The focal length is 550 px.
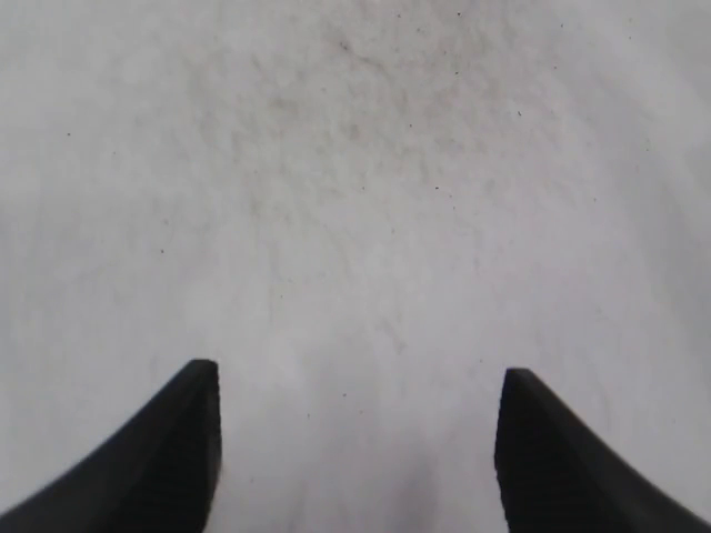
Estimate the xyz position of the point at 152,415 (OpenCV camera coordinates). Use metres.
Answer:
(-0.038, 0.032, 0.103)

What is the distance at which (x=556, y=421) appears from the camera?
0.11 m

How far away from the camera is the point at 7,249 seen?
18.8 centimetres

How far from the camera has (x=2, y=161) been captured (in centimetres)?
20.6

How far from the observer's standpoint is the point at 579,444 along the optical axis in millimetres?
100

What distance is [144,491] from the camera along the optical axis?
9.9cm

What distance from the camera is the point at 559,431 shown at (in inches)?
4.18

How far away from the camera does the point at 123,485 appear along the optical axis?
91 millimetres

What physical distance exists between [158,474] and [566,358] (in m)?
0.17

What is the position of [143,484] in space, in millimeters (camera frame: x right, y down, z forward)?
(-38, 43, 98)

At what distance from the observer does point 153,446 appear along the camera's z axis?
102mm

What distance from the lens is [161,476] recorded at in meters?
0.10

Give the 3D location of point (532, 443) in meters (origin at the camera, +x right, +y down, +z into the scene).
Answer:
(0.039, 0.044, 0.121)
